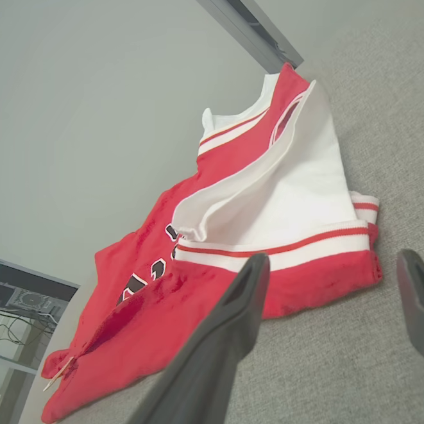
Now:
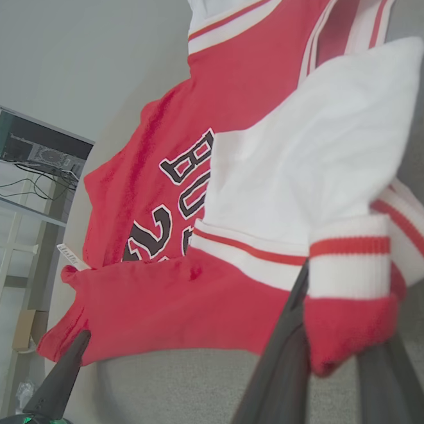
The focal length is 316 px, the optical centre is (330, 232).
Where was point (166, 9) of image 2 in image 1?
[158, 168]
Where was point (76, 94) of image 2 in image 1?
[66, 242]
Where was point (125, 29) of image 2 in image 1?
[120, 186]
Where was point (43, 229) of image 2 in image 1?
[9, 378]
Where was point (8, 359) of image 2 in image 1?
out of view
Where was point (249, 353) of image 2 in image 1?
out of view
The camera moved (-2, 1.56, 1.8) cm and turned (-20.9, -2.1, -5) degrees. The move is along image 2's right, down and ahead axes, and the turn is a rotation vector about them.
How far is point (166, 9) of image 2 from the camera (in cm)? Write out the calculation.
In image 1: (158, 168)
Lens distortion: too large to triangulate
Depth by eye ≈ 61.8 cm
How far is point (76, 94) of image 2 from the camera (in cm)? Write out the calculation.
In image 1: (66, 242)
Lens distortion: too large to triangulate
Depth by eye ≈ 72.8 cm
